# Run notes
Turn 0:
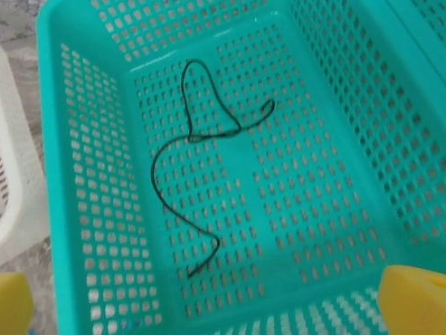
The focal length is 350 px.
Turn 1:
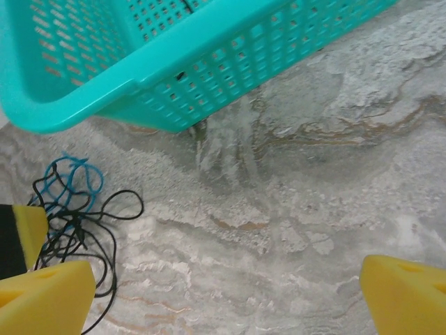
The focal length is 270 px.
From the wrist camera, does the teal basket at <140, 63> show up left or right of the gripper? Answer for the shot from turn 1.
Left.

